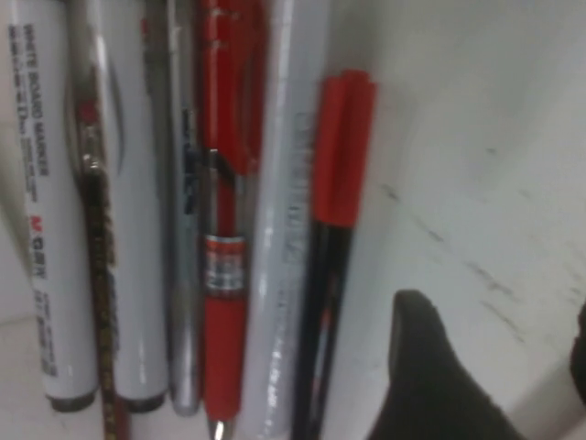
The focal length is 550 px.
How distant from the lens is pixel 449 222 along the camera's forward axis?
16.4cm

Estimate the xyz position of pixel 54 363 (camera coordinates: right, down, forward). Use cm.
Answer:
(-6.5, 3.8, 15.6)

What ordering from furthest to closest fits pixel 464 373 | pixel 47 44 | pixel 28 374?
pixel 28 374 > pixel 47 44 > pixel 464 373

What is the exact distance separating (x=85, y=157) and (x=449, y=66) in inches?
3.97

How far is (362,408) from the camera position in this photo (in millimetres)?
183

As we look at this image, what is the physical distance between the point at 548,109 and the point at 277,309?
0.093 m

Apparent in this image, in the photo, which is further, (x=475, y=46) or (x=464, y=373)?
(x=475, y=46)

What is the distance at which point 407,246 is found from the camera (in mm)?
166

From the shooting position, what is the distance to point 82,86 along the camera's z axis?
5.57 inches

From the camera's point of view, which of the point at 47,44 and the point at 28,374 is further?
the point at 28,374

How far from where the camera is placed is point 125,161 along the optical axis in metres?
0.142

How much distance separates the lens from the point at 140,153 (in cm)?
14.2

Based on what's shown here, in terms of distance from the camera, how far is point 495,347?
0.178m

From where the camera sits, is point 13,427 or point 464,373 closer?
point 464,373

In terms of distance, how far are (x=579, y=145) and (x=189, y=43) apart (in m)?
0.110

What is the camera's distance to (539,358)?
17.7cm

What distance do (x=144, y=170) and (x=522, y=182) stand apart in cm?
10.5

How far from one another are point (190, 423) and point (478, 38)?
145mm

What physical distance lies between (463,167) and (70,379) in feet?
0.416

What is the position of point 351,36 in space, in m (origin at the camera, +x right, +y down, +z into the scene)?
(0.018, -0.052, 0.153)

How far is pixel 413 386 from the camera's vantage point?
75mm

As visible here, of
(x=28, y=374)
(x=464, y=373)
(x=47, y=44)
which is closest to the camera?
(x=464, y=373)

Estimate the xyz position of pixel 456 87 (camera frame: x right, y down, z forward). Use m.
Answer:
(0.047, -0.038, 0.154)
